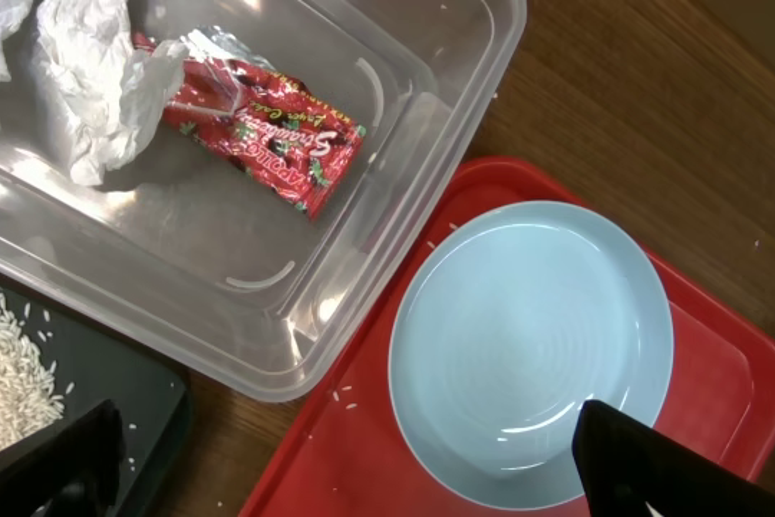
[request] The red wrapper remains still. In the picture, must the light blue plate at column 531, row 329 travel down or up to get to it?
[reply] up
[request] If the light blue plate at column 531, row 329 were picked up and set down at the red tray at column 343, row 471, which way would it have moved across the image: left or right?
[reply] left
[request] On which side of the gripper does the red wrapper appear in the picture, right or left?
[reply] left
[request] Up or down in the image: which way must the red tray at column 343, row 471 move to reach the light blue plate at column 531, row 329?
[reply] up
